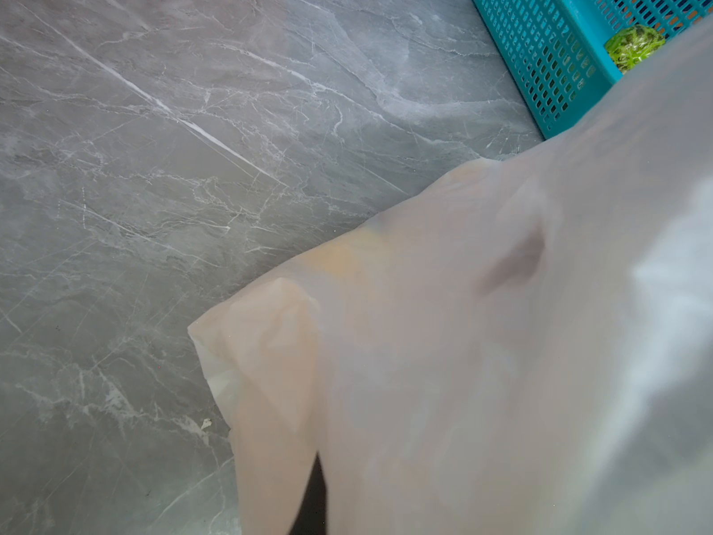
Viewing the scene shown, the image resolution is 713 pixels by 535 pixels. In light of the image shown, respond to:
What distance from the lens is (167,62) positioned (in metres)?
0.33

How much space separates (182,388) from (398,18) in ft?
1.61

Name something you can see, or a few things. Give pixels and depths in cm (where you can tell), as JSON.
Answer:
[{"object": "scaly green fruit", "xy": [635, 43], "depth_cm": 36.3}, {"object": "blurred plastic bag", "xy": [528, 324]}, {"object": "basket", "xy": [541, 69], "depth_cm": 35.3}]

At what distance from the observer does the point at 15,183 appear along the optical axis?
255 millimetres

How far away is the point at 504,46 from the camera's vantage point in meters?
0.41

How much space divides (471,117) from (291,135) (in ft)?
0.73

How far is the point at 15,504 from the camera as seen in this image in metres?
0.19

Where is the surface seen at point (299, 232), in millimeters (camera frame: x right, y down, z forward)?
(-56, -31, 286)

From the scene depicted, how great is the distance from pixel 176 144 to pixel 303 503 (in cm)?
32.8

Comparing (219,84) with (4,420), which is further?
(219,84)

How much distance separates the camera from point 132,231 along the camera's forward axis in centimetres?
25.9

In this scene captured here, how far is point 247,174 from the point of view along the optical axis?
297 mm

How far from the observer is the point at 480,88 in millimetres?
394

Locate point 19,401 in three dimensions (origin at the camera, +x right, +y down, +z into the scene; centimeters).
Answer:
(-24.4, 9.1, 20.7)

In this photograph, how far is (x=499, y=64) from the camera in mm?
417

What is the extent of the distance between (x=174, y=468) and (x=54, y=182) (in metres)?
0.26

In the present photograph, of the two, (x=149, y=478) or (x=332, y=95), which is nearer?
(x=149, y=478)
